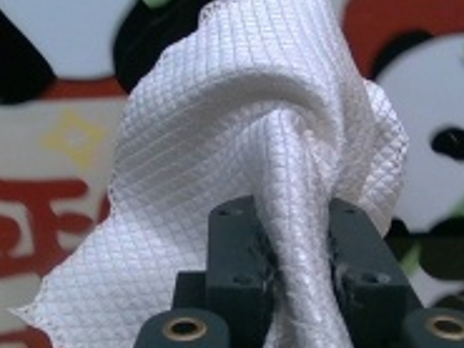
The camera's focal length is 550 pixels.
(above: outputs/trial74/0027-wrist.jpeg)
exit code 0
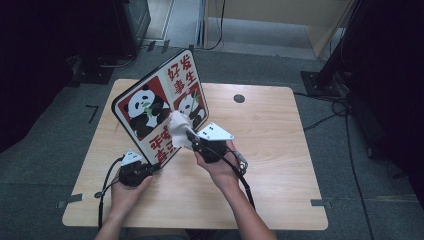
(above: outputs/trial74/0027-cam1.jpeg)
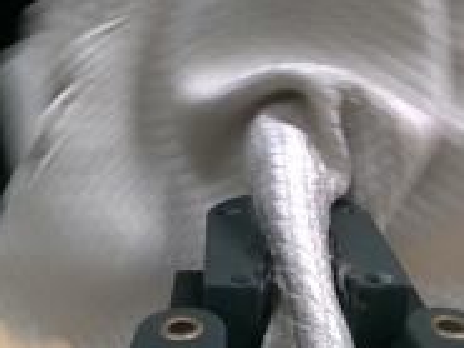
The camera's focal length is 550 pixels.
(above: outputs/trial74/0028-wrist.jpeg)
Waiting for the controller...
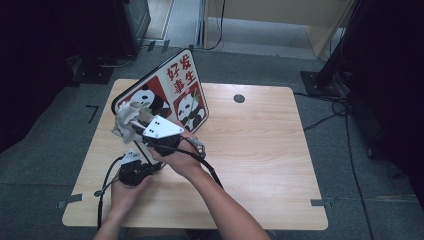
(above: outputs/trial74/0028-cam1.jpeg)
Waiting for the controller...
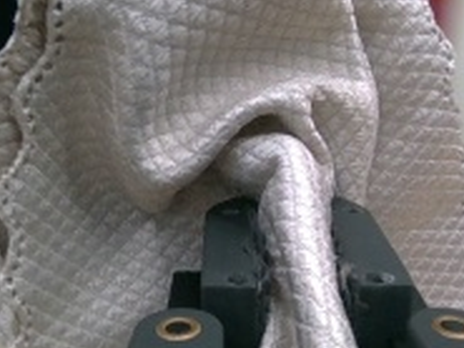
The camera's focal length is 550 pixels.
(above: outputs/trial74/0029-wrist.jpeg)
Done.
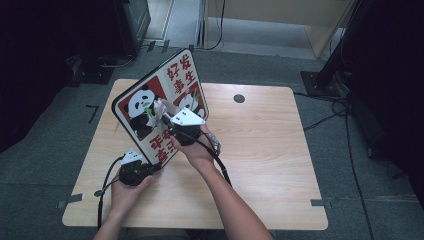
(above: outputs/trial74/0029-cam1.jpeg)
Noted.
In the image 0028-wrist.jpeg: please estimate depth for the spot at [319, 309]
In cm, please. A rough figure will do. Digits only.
8

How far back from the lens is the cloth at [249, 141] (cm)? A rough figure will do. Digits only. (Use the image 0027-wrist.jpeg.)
10

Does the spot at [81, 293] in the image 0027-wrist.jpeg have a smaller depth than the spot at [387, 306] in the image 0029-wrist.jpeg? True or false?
false

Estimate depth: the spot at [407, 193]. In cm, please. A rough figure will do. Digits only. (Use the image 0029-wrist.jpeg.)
10

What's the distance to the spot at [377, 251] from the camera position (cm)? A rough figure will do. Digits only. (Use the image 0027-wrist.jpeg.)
8

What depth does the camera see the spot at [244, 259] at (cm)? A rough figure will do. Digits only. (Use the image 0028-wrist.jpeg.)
8

